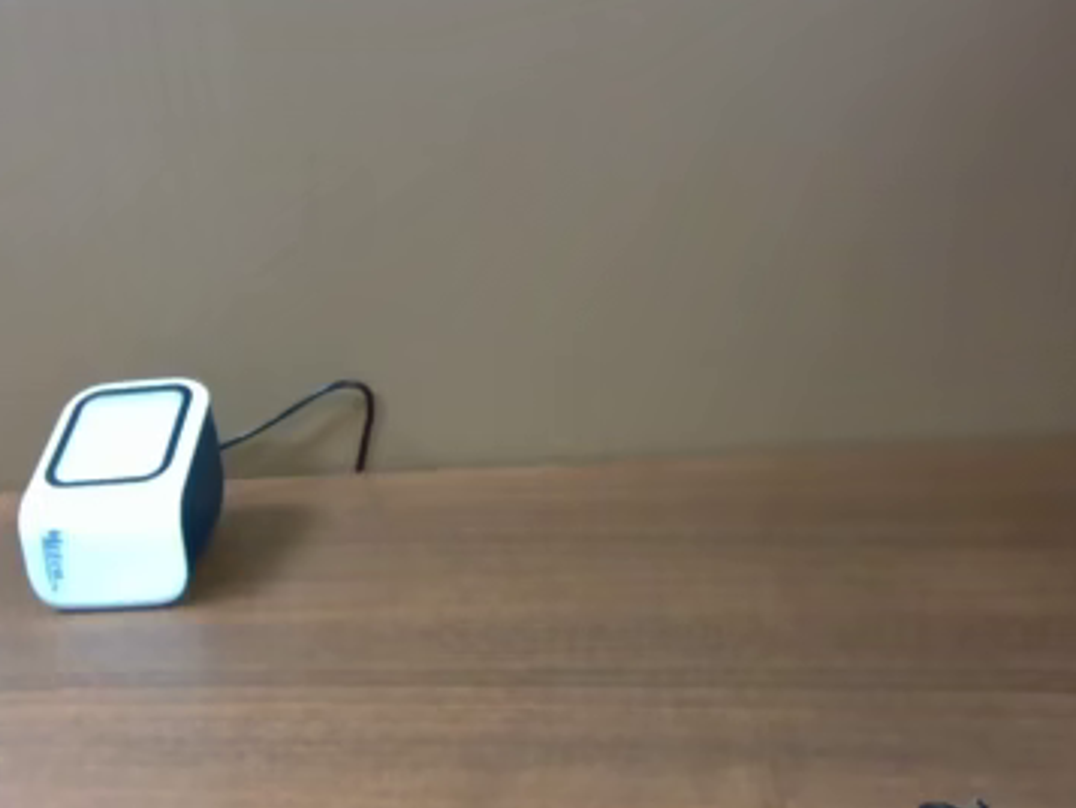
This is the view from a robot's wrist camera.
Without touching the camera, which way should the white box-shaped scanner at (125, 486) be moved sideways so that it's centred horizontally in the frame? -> right
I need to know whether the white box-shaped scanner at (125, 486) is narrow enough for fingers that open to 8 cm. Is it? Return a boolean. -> false
